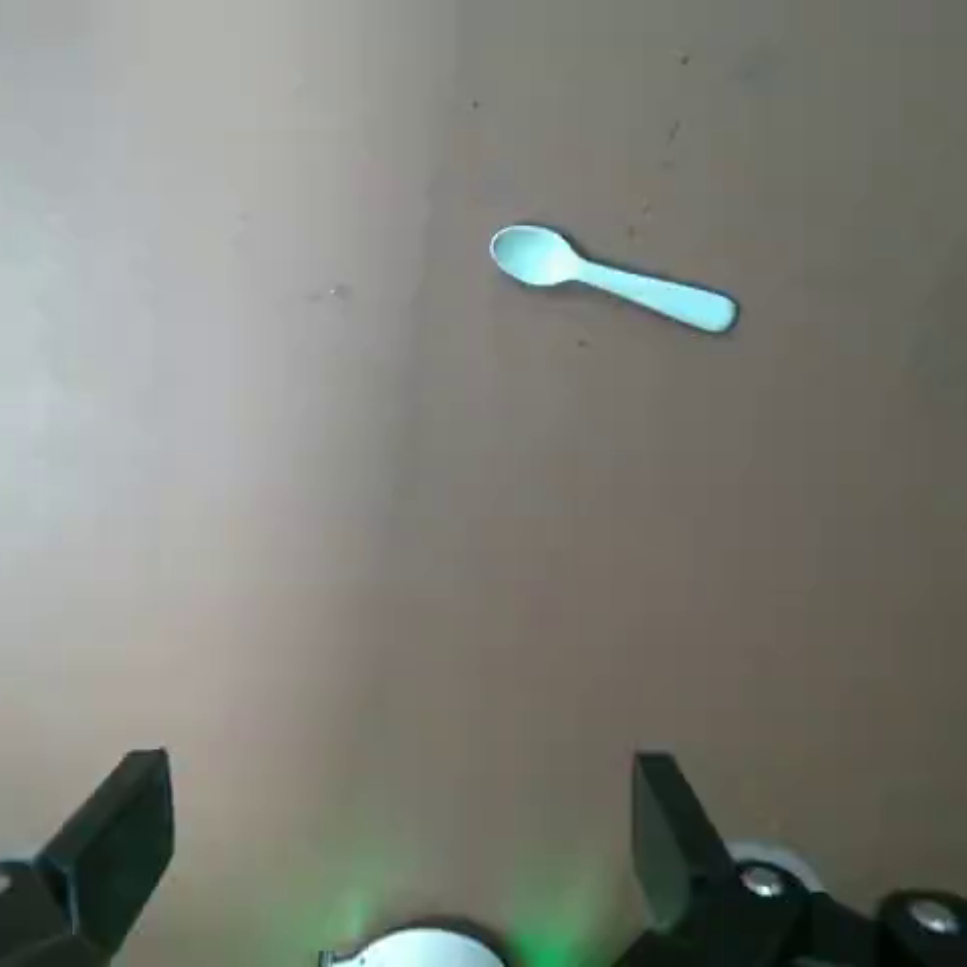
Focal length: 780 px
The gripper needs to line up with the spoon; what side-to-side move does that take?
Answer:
From here, 4.2 inches right.
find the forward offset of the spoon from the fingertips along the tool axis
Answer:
About 13.4 inches along the axis.
